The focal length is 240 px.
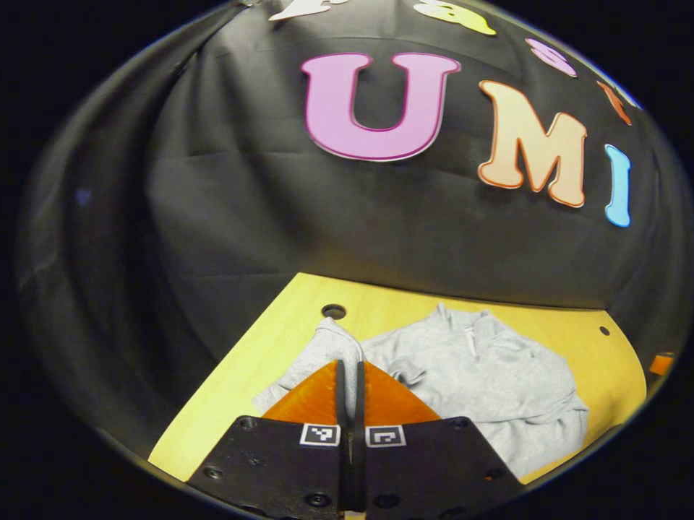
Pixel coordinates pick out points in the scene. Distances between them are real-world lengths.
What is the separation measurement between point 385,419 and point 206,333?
0.86m

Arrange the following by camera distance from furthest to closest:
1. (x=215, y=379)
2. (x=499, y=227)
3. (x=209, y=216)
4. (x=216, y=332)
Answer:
1. (x=216, y=332)
2. (x=209, y=216)
3. (x=499, y=227)
4. (x=215, y=379)

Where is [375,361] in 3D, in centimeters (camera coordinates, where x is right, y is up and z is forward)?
(4.4, -18.1, 33.0)

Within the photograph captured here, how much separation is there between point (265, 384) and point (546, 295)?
0.67 m

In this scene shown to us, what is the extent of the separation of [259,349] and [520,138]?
67.3 centimetres

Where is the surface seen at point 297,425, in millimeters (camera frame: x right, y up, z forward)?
(-19, -68, 63)

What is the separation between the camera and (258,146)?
42.5cm

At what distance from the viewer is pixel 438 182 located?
411 millimetres

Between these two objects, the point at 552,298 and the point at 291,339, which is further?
the point at 552,298

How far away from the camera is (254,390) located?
0.873 ft

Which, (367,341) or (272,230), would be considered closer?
(367,341)

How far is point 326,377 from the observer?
110 mm

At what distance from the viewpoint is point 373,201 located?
0.46 metres

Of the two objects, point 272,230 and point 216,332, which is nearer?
point 272,230

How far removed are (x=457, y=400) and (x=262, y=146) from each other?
0.64m

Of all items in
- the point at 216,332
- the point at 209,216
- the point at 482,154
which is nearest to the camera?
the point at 482,154

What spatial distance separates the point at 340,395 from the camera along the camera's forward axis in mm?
92

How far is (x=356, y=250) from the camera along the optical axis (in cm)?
52.6

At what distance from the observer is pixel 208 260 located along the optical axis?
1.797 feet

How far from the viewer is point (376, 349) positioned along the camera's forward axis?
0.35 meters

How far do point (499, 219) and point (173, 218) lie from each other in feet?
2.57

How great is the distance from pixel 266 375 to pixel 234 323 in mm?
448

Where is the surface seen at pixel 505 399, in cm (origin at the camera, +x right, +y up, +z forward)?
(24.2, -24.5, 22.9)
